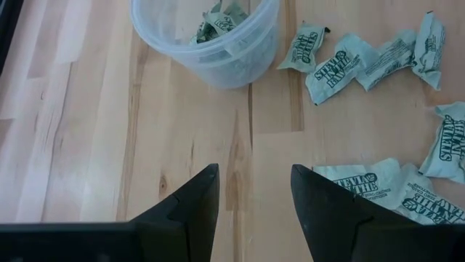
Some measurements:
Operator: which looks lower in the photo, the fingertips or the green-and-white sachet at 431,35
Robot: the fingertips
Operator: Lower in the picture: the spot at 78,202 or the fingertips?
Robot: the spot at 78,202
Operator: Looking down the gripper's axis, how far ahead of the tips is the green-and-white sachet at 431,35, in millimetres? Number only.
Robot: 89
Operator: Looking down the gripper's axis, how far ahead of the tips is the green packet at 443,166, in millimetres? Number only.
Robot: 41
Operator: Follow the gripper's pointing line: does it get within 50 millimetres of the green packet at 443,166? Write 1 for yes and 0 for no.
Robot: 0
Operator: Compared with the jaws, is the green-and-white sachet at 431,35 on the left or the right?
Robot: right
